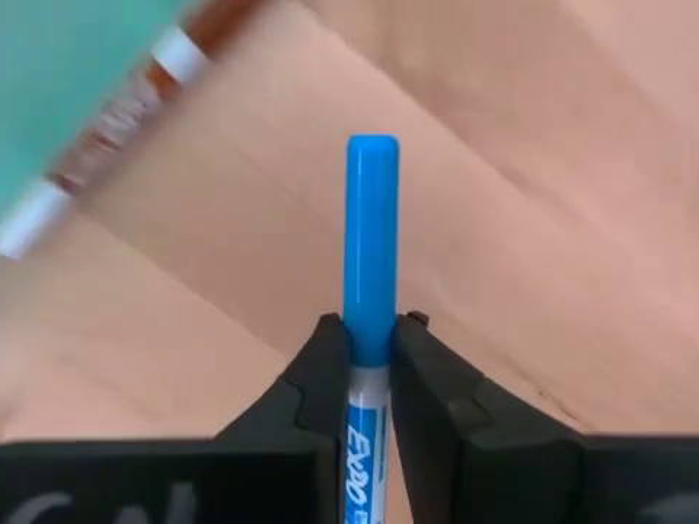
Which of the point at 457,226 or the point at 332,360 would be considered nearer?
the point at 332,360

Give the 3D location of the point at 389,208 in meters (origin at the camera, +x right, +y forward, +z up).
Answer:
(0.008, 0.093, 0.010)

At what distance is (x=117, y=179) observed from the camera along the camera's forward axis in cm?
14.8

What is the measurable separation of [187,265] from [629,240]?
143 mm

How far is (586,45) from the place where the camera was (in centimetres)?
13.8

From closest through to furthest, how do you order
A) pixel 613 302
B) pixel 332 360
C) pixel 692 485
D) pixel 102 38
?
pixel 692 485
pixel 332 360
pixel 102 38
pixel 613 302

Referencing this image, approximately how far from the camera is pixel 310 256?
0.155 m

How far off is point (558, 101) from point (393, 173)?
7.8 centimetres

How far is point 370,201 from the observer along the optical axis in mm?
92

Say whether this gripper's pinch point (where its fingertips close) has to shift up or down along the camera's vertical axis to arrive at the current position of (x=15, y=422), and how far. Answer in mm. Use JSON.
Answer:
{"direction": "down", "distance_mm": 42}

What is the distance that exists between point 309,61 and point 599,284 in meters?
0.116

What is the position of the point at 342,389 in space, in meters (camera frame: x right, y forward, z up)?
(-0.001, 0.069, -0.019)

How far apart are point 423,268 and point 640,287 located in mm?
71

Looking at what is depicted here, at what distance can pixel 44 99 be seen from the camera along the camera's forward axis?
0.140 meters

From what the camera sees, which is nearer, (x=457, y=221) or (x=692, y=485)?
(x=692, y=485)

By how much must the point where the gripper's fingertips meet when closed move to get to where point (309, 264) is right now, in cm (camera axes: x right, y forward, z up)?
(-1.9, 4.5, 1.7)

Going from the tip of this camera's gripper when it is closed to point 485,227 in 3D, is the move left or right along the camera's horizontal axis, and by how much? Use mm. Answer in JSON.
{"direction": "right", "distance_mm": 37}

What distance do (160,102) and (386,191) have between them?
0.296 feet

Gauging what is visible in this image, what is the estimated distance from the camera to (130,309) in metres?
0.159

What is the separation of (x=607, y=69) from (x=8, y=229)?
0.190 metres

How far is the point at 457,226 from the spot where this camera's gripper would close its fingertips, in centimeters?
5.8

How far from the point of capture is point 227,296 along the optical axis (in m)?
0.158

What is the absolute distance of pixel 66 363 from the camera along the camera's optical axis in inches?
6.42

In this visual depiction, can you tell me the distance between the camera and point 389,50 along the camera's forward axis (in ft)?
0.462

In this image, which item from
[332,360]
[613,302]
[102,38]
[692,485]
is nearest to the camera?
[692,485]

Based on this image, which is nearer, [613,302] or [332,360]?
[332,360]

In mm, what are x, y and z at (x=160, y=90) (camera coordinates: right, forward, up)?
(-58, 142, 53)
